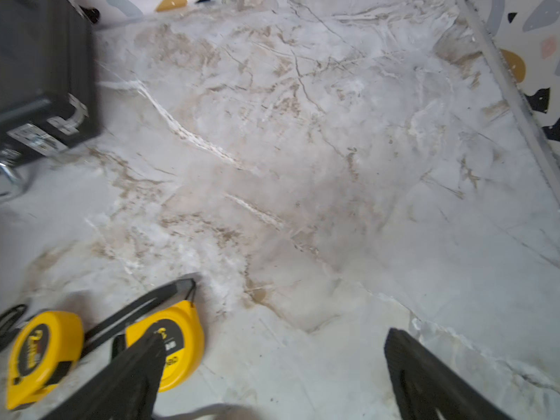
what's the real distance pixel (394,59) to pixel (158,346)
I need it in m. 0.327 m
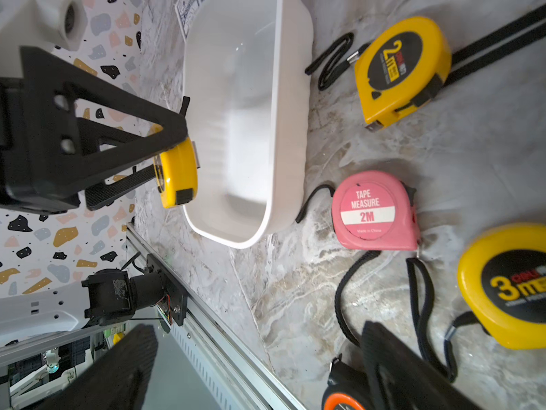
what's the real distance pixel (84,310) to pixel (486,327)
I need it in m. 0.496 m
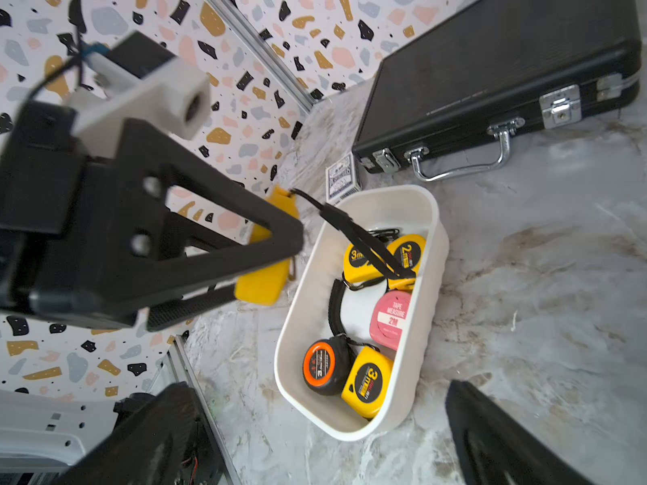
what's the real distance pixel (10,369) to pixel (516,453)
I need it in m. 0.852 m
